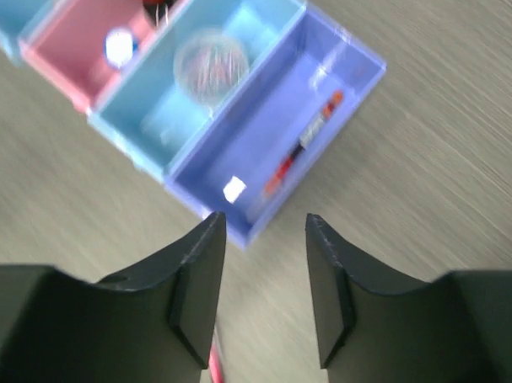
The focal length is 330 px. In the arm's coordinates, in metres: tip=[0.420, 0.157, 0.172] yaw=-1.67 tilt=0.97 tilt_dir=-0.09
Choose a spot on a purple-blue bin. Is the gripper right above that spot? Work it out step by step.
Purple-blue bin: pixel (318, 59)
Going straight down, the gripper lands at: (268, 217)
Offset right in the picture ≈ 0.044 m
Offset up in the picture ≈ 0.143 m
Picture right, in the arm's axes = (cos(yaw), sin(yaw)) = (cos(-1.67), sin(-1.67)) = (-0.099, -0.995)
Picture up, in the arm's axes = (-sin(yaw), cos(yaw)) = (0.995, -0.099)
Move = offset right * picture right + offset up * picture up = 0.044 * (-0.099, -0.995) + 0.143 * (0.995, -0.099) = (0.138, -0.058) m
New position = tip + move = (0.420, 0.157) + (0.138, -0.058) = (0.558, 0.099) m
Length of the move = sqrt(0.138^2 + (-0.058)^2) = 0.150 m
Lined up (within 0.02 m)? 0.150 >= 0.02, so no
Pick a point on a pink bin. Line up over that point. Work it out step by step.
Pink bin: pixel (65, 50)
Going straight down, the gripper lands at: (268, 217)
Offset right in the picture ≈ -0.174 m
Offset up in the picture ≈ 0.139 m
Picture right, in the arm's axes = (cos(yaw), sin(yaw)) = (cos(-1.67), sin(-1.67)) = (-0.099, -0.995)
Picture up, in the arm's axes = (-sin(yaw), cos(yaw)) = (0.995, -0.099)
Move = offset right * picture right + offset up * picture up = -0.174 * (-0.099, -0.995) + 0.139 * (0.995, -0.099) = (0.156, 0.159) m
New position = tip + move = (0.420, 0.157) + (0.156, 0.159) = (0.576, 0.316) m
Length of the move = sqrt(0.156^2 + 0.159^2) = 0.223 m
Lined up before the move (within 0.02 m)? 0.223 >= 0.02, so no
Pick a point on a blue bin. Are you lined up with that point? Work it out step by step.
Blue bin: pixel (149, 118)
Going straight down, the gripper lands at: (268, 217)
Offset right in the picture ≈ -0.114 m
Offset up in the picture ≈ 0.091 m
Picture right, in the arm's axes = (cos(yaw), sin(yaw)) = (cos(-1.67), sin(-1.67)) = (-0.099, -0.995)
Picture up, in the arm's axes = (-sin(yaw), cos(yaw)) = (0.995, -0.099)
Move = offset right * picture right + offset up * picture up = -0.114 * (-0.099, -0.995) + 0.091 * (0.995, -0.099) = (0.102, 0.104) m
New position = tip + move = (0.420, 0.157) + (0.102, 0.104) = (0.522, 0.261) m
Length of the move = sqrt(0.102^2 + 0.104^2) = 0.146 m
Lined up (within 0.02 m)? 0.146 >= 0.02, so no
